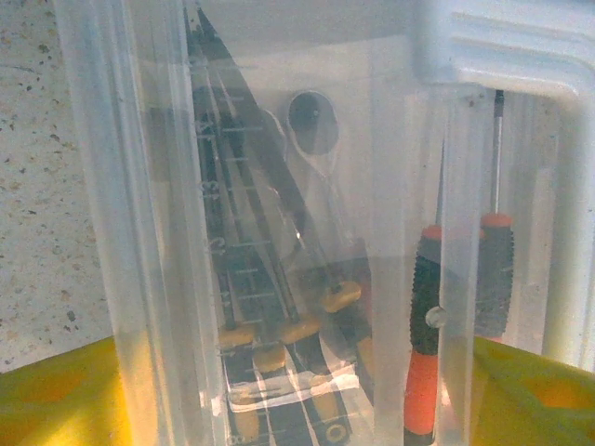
Question: What is the Euclidean distance between pixel column 66, row 405 and pixel column 31, row 17? I need it in centimeters. Answer in JSON.
Answer: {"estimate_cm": 16.7}

Question: Would you say pixel column 33, row 273 sits under 7.8 centimeters away from the camera? Answer in JSON.
Answer: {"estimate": false}

Question: Give the depth of pixel column 116, row 358 relative to the camera. I need it in centimeters. Answer in JSON.
Answer: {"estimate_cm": 7.7}

Question: Which is further into the scene, pixel column 66, row 405 or pixel column 31, row 17? Answer in JSON.
Answer: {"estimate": "pixel column 31, row 17"}

Question: Order pixel column 90, row 203 and pixel column 524, row 359 by distance to the camera: which is closest? Answer in JSON.
Answer: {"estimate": "pixel column 524, row 359"}

Question: If I drew a straight line from pixel column 90, row 203 to pixel column 33, row 273, how long would it be? I need it in centimeters. Answer in JSON.
Answer: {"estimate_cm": 4.4}

